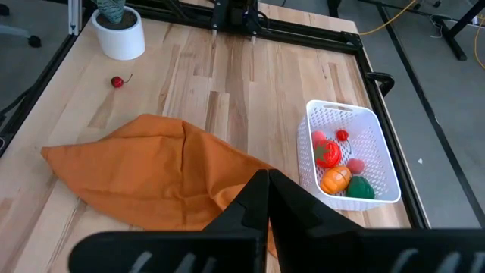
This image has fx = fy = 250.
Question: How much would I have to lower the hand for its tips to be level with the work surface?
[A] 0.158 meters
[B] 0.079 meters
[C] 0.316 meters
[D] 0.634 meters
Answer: [C]

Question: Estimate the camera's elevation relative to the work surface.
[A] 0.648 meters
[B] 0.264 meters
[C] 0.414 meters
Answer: [C]

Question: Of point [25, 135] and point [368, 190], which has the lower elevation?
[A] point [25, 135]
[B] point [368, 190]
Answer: [A]

